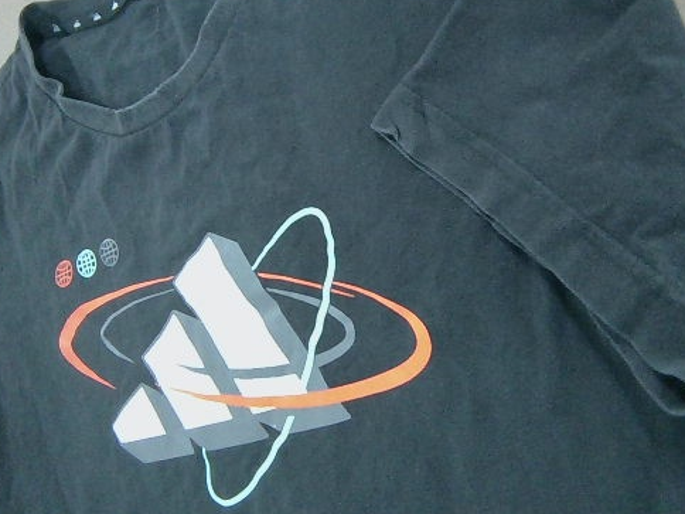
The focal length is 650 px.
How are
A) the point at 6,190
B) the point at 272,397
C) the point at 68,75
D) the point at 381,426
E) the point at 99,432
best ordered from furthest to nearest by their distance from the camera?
the point at 6,190 → the point at 68,75 → the point at 99,432 → the point at 272,397 → the point at 381,426

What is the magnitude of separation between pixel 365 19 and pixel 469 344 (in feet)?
0.539

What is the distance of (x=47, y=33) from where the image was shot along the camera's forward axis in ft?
1.460

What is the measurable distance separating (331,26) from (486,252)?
0.141 m

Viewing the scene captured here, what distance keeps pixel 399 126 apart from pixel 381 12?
0.197ft

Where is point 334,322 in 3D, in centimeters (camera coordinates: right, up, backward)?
(-0.4, -3.2, -32.2)

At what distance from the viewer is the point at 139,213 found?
0.396 metres

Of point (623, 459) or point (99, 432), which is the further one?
point (99, 432)

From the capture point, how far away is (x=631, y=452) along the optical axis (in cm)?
24.8

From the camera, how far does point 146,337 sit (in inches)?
15.36

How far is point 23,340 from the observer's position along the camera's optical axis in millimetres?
448

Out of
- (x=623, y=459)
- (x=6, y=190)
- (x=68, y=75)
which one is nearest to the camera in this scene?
(x=623, y=459)

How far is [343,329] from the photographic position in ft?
1.047

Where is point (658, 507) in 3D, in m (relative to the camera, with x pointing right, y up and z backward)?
(0.117, -0.093, -0.242)

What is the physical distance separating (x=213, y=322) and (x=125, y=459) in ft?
0.348

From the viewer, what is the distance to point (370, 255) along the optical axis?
1.025ft

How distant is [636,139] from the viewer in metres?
0.232

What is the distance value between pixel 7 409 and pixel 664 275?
416mm

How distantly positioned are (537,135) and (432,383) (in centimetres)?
11.7

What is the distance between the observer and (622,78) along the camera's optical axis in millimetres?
237

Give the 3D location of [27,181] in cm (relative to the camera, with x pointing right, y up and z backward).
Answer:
(-21.6, 5.2, -45.6)

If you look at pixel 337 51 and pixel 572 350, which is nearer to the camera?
pixel 572 350

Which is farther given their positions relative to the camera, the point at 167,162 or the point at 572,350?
the point at 167,162
